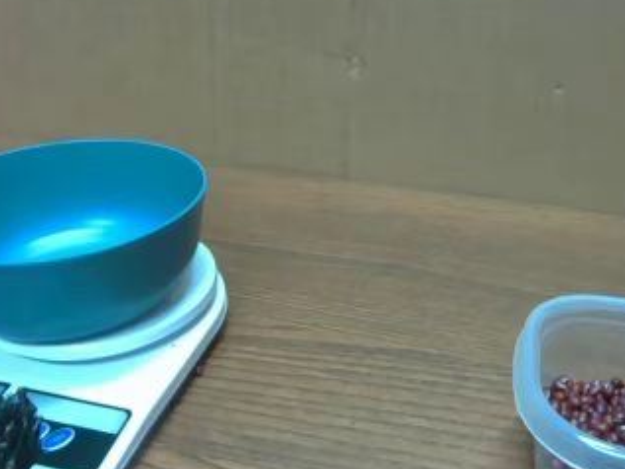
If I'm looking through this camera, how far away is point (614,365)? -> 332mm
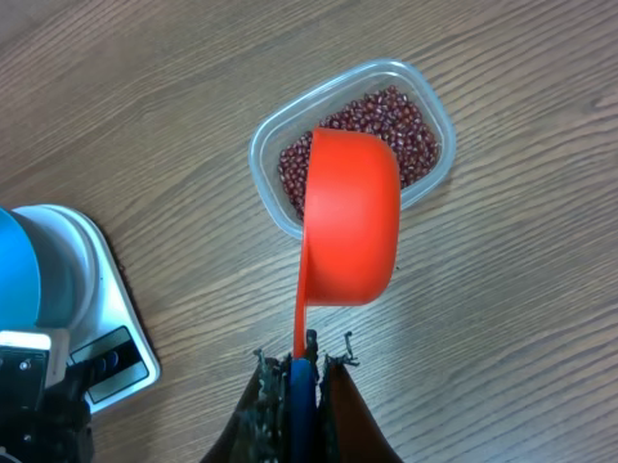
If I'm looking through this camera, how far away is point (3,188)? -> 477mm
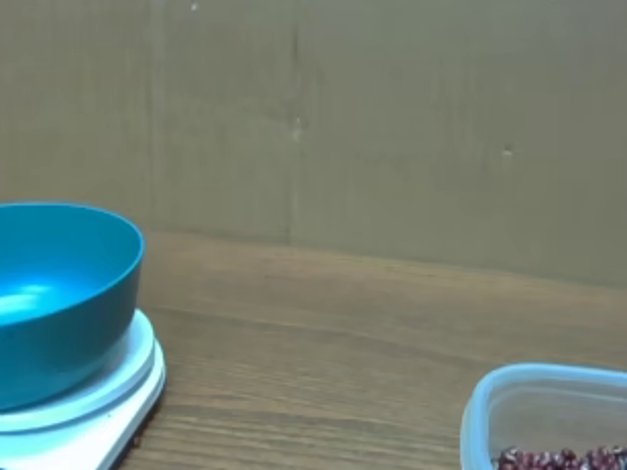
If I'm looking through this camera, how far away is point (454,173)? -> 595mm
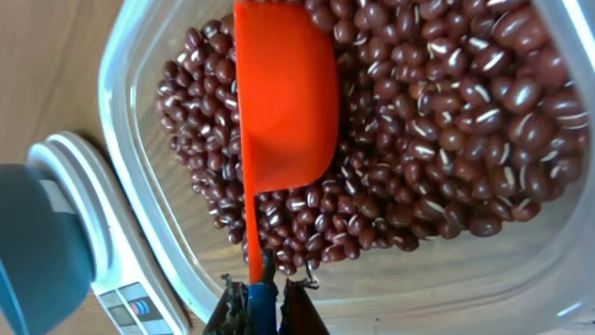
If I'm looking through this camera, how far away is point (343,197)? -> 133mm
